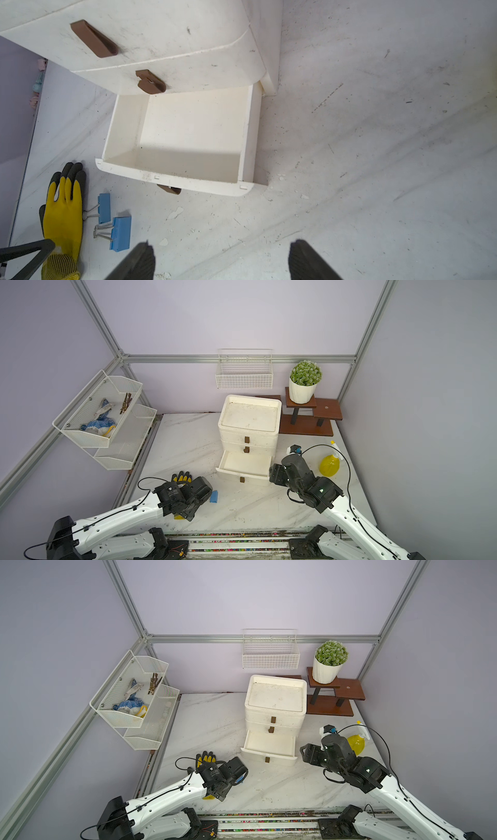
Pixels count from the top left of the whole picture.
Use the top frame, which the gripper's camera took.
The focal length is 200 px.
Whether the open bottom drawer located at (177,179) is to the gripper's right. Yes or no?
no

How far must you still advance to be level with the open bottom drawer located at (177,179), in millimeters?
around 151 millimeters

